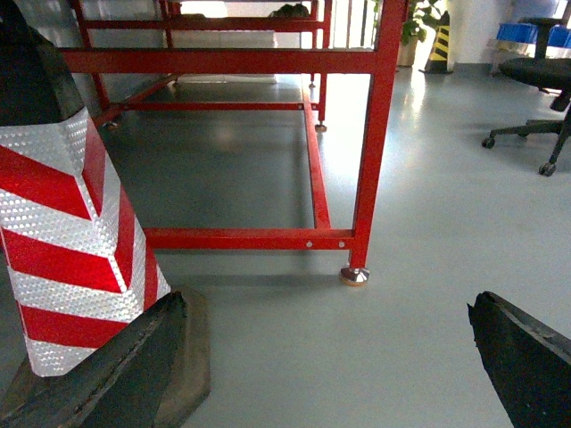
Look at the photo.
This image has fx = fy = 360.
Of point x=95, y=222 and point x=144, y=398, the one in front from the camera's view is point x=144, y=398.
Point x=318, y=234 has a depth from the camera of 0.902 metres.
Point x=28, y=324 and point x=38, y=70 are 0.383 metres apart.
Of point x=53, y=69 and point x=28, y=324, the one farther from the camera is point x=28, y=324.
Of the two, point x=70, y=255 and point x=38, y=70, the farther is point x=70, y=255.
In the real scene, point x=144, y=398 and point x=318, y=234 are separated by 0.829 metres, point to point.
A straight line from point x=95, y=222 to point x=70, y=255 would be 0.064 metres long.
